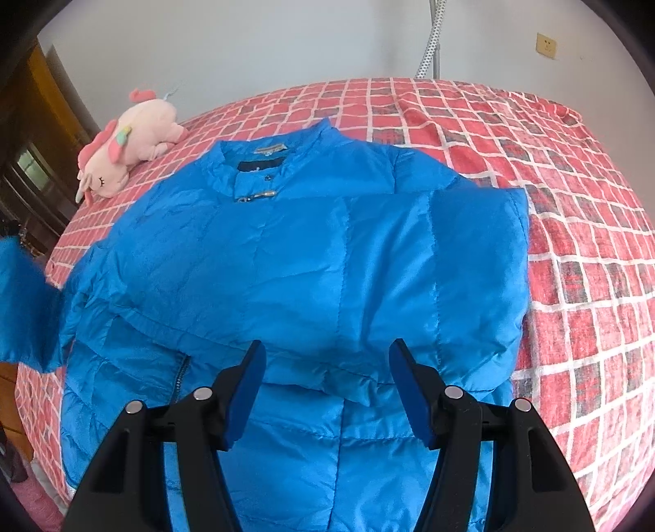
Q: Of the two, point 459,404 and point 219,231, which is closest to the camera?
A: Point 459,404
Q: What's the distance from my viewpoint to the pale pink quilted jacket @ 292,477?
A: No pale pink quilted jacket visible
